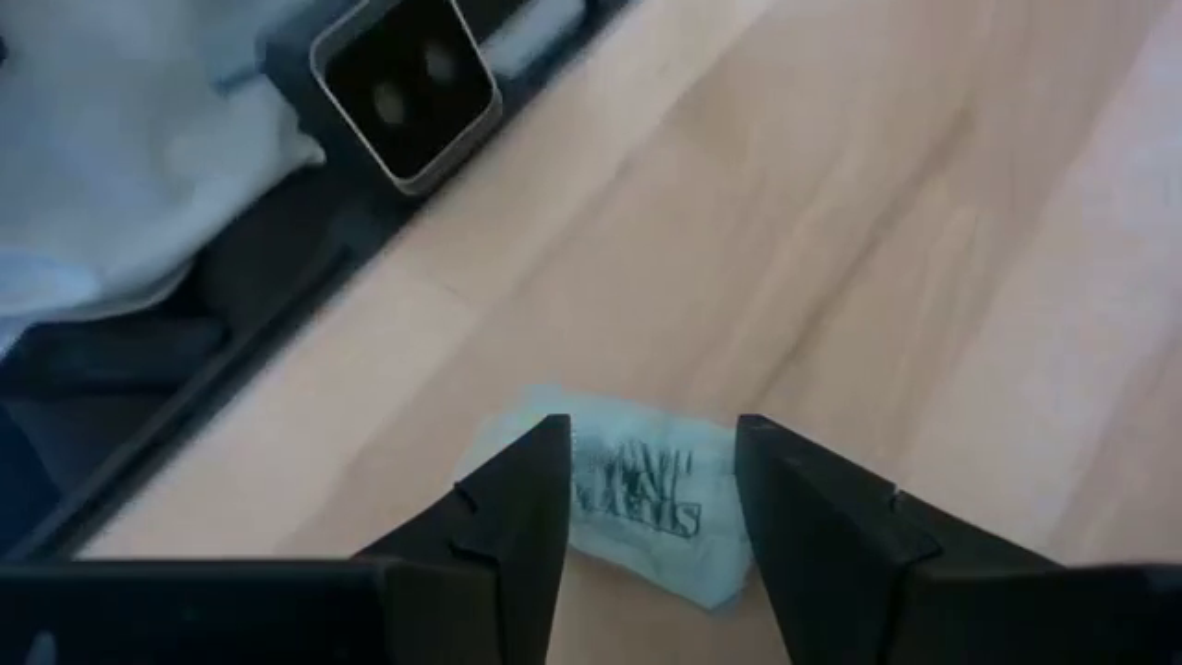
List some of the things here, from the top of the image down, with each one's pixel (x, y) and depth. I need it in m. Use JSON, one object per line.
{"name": "black square device", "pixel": [403, 91], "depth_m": 0.155}
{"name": "black plastic tray", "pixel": [361, 226], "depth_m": 0.186}
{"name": "white cloth", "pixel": [654, 495], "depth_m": 0.116}

